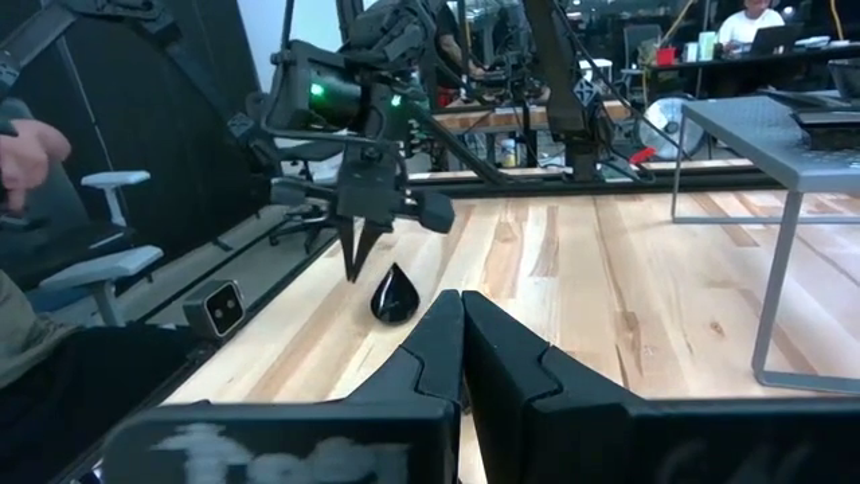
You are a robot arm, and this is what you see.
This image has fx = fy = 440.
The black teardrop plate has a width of 4.6 centimeters.
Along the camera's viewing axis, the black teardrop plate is 42.8 centimeters out.
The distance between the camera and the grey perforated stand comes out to 26.5 centimeters.
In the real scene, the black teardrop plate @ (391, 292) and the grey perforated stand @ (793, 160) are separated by 32.2 centimeters, point to point.
